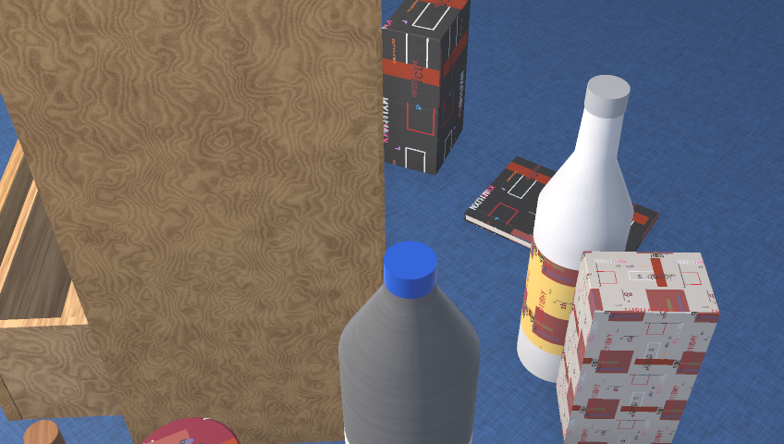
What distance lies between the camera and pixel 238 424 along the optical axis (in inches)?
29.14

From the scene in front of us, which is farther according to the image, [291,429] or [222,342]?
[291,429]

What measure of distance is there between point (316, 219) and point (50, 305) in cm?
36.4

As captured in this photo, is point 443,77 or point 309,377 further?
point 443,77

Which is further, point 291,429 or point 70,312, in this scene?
point 70,312

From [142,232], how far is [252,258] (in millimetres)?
75

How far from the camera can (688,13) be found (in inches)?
50.44

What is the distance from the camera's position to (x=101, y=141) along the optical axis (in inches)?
20.86

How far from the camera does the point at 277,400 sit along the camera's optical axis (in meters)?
0.720

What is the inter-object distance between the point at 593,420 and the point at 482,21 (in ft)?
2.300

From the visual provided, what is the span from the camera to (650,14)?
4.200 ft

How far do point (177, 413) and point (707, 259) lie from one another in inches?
21.91

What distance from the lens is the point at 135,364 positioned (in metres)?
0.679

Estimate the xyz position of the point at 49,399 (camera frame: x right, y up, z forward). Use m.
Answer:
(-0.290, -0.150, 0.746)

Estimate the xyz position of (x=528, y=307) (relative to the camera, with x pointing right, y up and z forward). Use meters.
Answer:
(0.120, -0.075, 0.775)

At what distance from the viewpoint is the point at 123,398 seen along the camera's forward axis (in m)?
0.707

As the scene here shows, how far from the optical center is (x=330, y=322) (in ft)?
2.151

